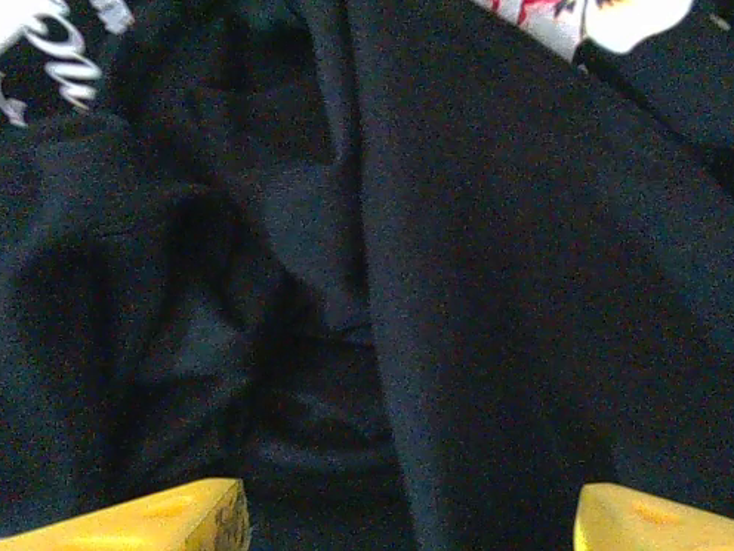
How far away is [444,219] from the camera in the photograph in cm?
14.0

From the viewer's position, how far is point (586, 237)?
0.150m

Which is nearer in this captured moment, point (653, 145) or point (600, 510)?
point (600, 510)

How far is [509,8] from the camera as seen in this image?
6.27 inches

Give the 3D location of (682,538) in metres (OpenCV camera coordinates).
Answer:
(0.039, 0.033, 0.068)

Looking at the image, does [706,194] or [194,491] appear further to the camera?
[706,194]

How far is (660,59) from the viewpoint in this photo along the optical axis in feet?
0.479

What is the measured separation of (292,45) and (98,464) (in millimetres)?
130

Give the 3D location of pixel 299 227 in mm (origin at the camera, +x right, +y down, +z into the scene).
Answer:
(-16, -12, 146)

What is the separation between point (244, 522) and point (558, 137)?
0.119 m

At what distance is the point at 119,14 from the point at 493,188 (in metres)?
0.165

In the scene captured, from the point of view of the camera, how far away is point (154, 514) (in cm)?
7.8

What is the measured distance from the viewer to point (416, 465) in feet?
0.436

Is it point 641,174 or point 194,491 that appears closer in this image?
point 194,491

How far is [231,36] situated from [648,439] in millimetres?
171

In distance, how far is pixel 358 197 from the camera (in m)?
0.141

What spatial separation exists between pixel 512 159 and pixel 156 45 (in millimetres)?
123

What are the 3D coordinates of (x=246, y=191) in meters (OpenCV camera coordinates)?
(-0.030, -0.021, 0.151)

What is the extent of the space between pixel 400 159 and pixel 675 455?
3.87 inches

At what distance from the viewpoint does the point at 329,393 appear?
0.568 ft

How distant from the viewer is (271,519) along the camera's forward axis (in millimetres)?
170
